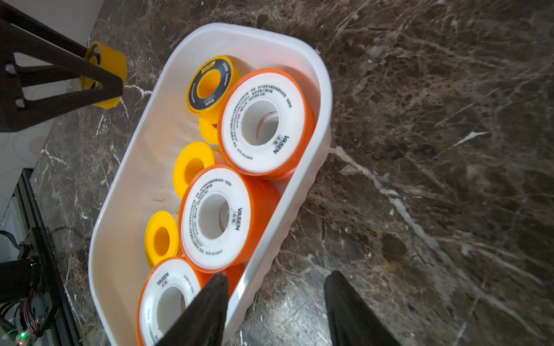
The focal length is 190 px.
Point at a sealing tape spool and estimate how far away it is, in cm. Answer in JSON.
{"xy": [229, 202], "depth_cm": 13.9}
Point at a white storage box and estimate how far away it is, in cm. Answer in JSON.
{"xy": [141, 193], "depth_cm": 20.3}
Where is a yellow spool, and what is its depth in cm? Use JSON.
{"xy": [197, 157], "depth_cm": 19.7}
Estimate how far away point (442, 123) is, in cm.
13.5
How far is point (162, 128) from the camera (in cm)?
19.2
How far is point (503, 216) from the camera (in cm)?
11.5
